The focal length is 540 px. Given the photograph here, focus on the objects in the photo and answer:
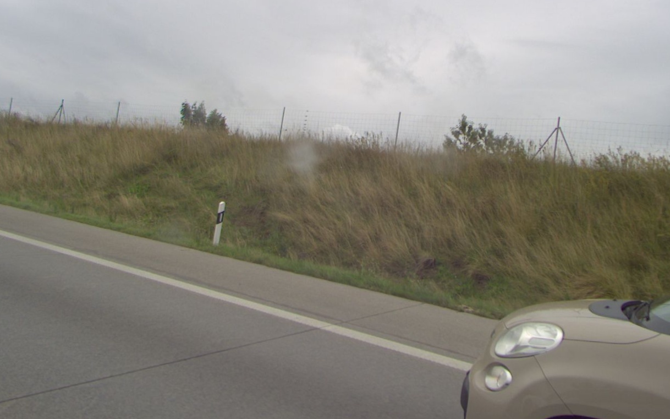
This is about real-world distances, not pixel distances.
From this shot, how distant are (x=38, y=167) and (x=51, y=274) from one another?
19.2 meters

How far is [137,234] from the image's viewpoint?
42.0 ft

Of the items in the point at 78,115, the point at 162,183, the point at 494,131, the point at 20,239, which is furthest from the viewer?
the point at 78,115

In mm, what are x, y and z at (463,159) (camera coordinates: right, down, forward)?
(3937, -1470, 16369)

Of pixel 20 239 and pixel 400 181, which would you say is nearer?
pixel 20 239

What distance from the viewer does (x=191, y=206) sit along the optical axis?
18283 millimetres

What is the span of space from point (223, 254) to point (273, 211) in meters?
5.59

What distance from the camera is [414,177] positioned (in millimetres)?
16042

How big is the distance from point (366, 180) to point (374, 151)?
1.91 meters

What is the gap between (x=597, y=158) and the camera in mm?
14280

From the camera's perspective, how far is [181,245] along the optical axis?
1195 centimetres

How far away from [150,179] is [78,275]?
13882 mm

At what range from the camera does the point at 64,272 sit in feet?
24.3

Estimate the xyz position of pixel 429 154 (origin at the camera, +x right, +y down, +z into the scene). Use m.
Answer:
(3.00, -1.65, 17.04)

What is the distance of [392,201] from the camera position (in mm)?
15187

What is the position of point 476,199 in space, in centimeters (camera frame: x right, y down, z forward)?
(379, -26, 1441)

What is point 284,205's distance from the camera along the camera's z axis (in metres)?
16.6

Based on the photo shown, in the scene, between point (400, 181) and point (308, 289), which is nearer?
point (308, 289)

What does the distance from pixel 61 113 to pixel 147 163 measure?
10663 mm

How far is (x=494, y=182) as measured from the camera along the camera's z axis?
48.7ft

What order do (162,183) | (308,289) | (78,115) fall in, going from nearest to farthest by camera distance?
(308,289), (162,183), (78,115)

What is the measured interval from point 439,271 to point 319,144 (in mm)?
8078

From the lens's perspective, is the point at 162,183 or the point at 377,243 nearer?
the point at 377,243
